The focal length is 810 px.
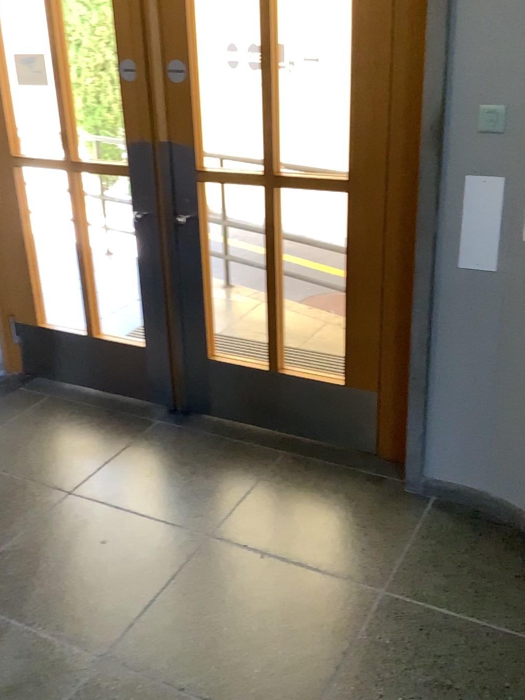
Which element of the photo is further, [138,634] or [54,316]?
[54,316]

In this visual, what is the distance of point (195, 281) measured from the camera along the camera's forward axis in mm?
3751

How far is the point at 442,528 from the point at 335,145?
5.07 ft

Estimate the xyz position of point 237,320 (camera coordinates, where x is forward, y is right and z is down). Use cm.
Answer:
(475, -15, -18)

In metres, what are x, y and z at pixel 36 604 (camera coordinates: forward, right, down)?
(2.79, -0.79, 0.88)

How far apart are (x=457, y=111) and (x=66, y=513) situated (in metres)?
2.14

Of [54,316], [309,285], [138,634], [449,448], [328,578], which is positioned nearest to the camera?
[138,634]

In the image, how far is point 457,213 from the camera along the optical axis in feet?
9.38

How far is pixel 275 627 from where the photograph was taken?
267 centimetres

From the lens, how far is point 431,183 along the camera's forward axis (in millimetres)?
3019

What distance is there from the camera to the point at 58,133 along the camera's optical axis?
3.76m

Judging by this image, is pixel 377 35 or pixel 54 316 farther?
pixel 54 316

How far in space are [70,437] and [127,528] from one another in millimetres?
824

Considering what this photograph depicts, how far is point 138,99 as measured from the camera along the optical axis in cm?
347

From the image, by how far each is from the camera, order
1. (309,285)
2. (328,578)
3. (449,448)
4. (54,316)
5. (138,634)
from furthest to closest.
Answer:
1. (54,316)
2. (309,285)
3. (449,448)
4. (328,578)
5. (138,634)

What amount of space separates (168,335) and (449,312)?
146cm

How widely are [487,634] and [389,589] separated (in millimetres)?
357

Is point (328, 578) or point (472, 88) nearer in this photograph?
point (472, 88)

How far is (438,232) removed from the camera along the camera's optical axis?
298cm

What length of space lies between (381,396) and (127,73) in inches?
69.5

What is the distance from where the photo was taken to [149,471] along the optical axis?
3.55 m

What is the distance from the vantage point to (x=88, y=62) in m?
3.52

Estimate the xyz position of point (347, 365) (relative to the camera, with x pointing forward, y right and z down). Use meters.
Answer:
(3.53, 0.37, 0.07)
